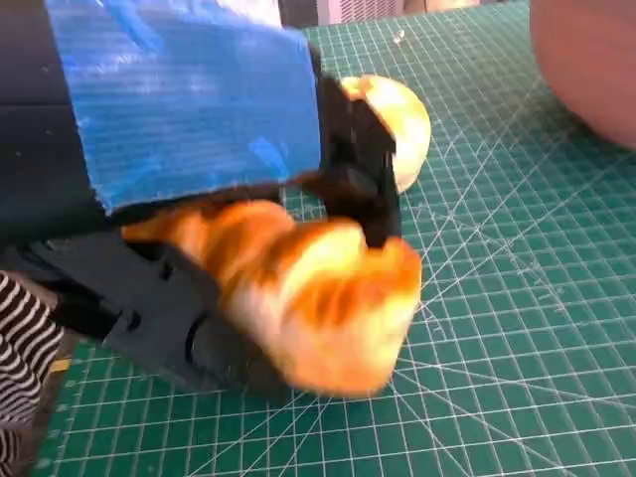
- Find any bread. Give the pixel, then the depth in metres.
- (319, 297), 0.108 m
